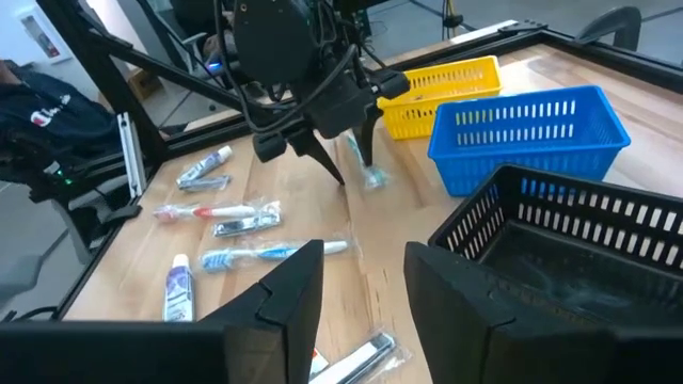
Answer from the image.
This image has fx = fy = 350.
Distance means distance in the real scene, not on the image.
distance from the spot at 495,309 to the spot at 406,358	19.7 centimetres
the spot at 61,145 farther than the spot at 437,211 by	34.3 centimetres
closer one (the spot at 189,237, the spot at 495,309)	the spot at 495,309
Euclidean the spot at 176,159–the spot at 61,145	25.6 centimetres
